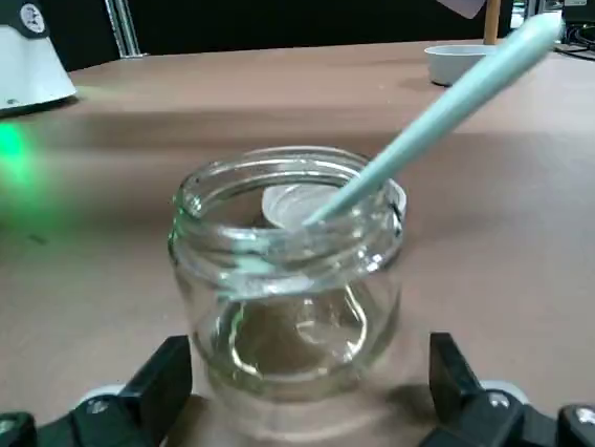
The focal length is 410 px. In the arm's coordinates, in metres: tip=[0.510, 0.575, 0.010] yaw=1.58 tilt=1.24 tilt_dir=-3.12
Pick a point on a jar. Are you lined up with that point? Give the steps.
Jar: pixel (291, 307)
Where the gripper would land if lowered vertically: (314, 339)
Offset right in the picture ≈ -0.007 m
Offset up in the picture ≈ 0.003 m
Picture right, in the arm's axes = (cos(yaw), sin(yaw)) = (cos(1.58), sin(1.58)) = (-0.009, 1.000)
Picture up, in the arm's axes = (-sin(yaw), cos(yaw)) = (-1.000, -0.009)
Move = offset right × picture right + offset up × picture up = -0.007 × (-0.009, 1.000) + 0.003 × (-1.000, -0.009) = (-0.003, -0.007) m
Target = tip + move = (0.510, 0.575) + (-0.003, -0.007) = (0.507, 0.568) m
Length of the move = √((-0.003)² + (-0.007)²) = 0.008 m
Lined up (within 0.02 m)? 0.008 < 0.02, so yes
